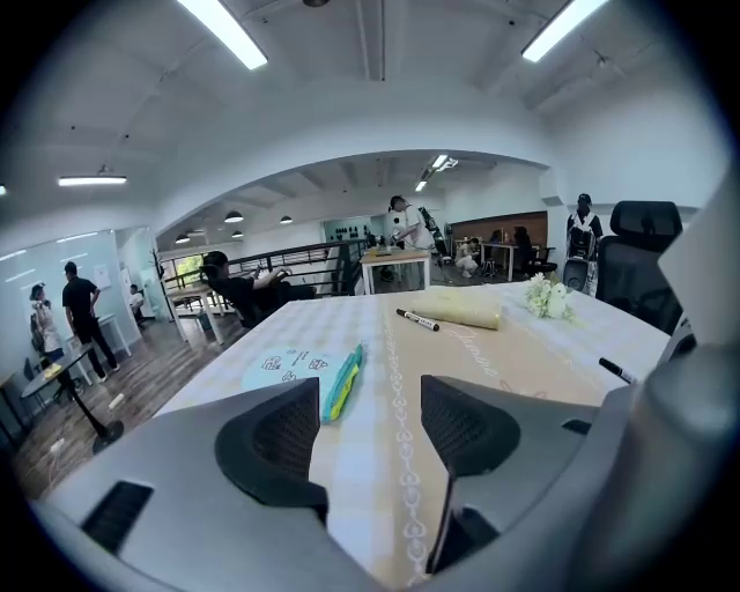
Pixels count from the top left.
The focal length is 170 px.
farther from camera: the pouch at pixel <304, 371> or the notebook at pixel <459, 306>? The notebook.
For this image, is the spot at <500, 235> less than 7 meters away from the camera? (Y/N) Y.
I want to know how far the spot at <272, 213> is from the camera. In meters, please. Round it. 4.30 meters.
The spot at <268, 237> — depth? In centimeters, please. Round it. 453 centimeters.
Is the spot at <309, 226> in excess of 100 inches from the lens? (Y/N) Y.
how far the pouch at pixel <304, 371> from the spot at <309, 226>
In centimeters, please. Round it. 488 centimeters.
